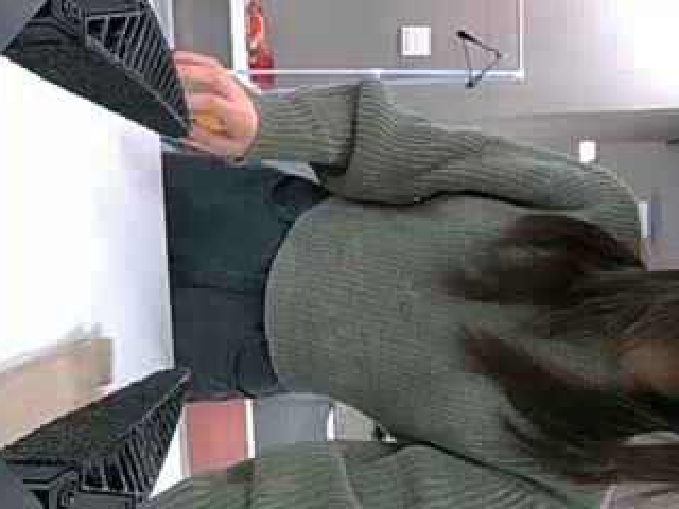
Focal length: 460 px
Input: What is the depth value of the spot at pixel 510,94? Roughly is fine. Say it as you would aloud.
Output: One hundred ninety-three centimetres
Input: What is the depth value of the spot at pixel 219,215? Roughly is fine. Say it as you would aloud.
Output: Sixty-three centimetres
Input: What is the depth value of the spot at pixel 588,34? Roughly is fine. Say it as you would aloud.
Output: One hundred eighty-six centimetres
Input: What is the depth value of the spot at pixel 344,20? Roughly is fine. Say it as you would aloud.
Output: Two hundred one centimetres
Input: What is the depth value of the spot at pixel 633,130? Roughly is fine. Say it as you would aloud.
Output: Two hundred twenty-two centimetres
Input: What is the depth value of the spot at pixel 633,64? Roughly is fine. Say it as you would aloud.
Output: One hundred eighty-four centimetres
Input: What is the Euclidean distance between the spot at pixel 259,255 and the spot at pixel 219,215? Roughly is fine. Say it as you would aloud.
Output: Eight centimetres
